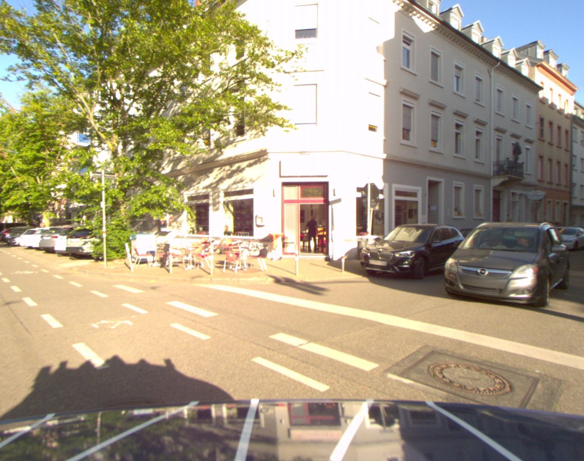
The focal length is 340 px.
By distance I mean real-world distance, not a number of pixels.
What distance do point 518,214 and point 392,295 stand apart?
22643 millimetres

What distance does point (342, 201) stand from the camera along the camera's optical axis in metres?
14.1

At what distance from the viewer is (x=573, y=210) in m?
34.9

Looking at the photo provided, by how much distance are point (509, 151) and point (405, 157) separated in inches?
493

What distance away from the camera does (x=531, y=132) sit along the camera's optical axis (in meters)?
27.6

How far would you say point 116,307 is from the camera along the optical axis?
672cm

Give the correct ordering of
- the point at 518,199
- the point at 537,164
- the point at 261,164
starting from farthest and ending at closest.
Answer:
the point at 537,164 > the point at 518,199 > the point at 261,164

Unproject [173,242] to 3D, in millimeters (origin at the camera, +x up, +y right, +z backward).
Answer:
(-725, -7211, -19645)

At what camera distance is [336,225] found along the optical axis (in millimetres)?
14159

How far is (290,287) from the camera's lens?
32.1 feet

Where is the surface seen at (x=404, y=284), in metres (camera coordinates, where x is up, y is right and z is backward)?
(-1.63, 3.24, -10.62)

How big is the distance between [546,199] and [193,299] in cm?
2816

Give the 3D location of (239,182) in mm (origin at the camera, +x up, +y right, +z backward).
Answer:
(2203, -2557, -15504)

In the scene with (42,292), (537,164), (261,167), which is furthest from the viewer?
(537,164)

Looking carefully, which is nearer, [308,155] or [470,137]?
[308,155]

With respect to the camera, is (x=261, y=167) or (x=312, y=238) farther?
(x=312, y=238)

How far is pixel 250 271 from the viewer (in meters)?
11.7

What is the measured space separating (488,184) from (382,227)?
10.8 m

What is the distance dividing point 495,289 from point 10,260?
19.3 meters

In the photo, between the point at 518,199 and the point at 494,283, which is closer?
the point at 494,283

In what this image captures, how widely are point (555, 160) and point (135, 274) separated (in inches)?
1372

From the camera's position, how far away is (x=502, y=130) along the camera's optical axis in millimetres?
23948

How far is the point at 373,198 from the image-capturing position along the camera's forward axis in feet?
39.9
